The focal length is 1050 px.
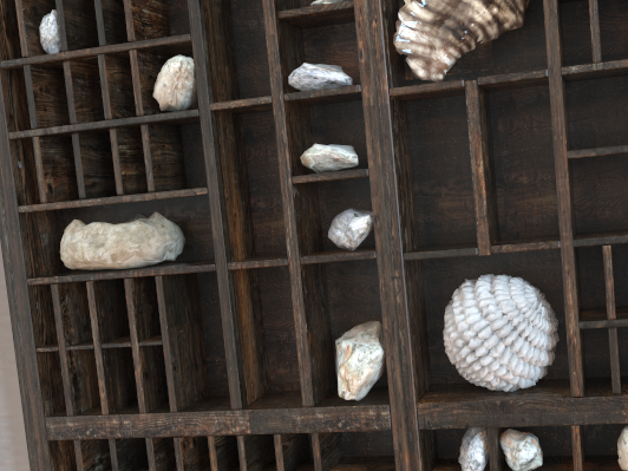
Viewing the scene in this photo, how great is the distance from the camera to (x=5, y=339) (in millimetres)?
702

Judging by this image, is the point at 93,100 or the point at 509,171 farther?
the point at 93,100

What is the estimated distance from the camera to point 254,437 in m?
0.60

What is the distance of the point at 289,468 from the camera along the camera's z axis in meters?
0.59

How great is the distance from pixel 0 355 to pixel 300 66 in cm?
30

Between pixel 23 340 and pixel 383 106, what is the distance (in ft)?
0.84

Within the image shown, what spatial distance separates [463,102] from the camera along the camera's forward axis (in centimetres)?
59

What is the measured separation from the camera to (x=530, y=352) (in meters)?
0.54

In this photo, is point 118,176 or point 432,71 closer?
point 432,71

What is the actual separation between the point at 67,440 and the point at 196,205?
0.17 meters

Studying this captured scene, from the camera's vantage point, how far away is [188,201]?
641 mm

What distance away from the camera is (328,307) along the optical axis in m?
0.62

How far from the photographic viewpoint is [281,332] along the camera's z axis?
63 centimetres

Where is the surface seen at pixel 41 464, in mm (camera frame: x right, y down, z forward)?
(-164, 138, 624)

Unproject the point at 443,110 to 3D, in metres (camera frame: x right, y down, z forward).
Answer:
(0.07, -0.07, 0.60)

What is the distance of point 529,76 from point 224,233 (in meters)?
0.18

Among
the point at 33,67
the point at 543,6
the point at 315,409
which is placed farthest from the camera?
the point at 33,67

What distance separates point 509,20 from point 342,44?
0.34 feet

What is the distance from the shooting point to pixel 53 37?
0.61 metres

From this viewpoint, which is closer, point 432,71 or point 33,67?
point 432,71

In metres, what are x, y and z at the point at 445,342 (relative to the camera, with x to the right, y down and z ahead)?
(0.07, 0.06, 0.56)

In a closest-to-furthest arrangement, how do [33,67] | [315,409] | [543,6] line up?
[543,6] → [315,409] → [33,67]

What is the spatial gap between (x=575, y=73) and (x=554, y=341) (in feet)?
0.46
